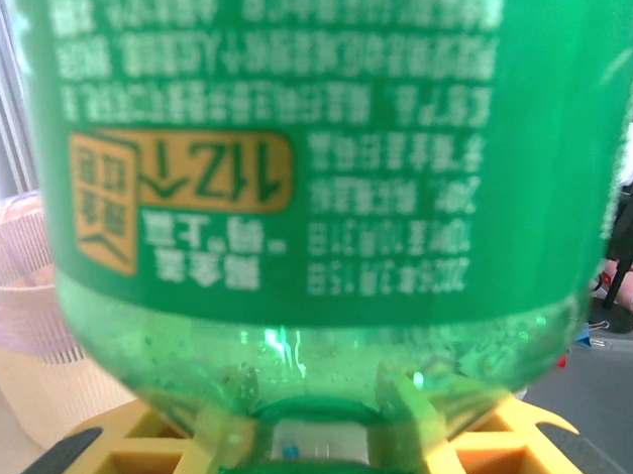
1. How far away does the spot at (326, 391) sit from the point where this was shot? A rough figure will do. Reply in plain English.
Seen from the camera, the spot at (326, 391) lies at a depth of 59 millimetres.
2. In terms of distance from the camera, by what margin does the spot at (18, 307) exceed the spot at (414, 338)? A rough figure will do. Reply in plain English.
The depth of the spot at (18, 307) exceeds that of the spot at (414, 338) by 301 millimetres.
3. The spot at (39, 254): less than 700 millimetres from camera? Write 1 for yes and 0 for no.
1
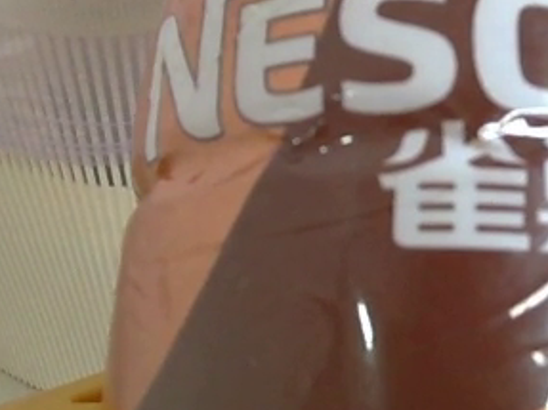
4. How far away does the spot at (188, 0) sit from the point where this was shot? A rough figure will do. Reply in plain English.
Seen from the camera, the spot at (188, 0) lies at a depth of 61 millimetres.
5. The spot at (2, 90): less than 590 millimetres from camera? Write 1 for yes and 0 for no.
1
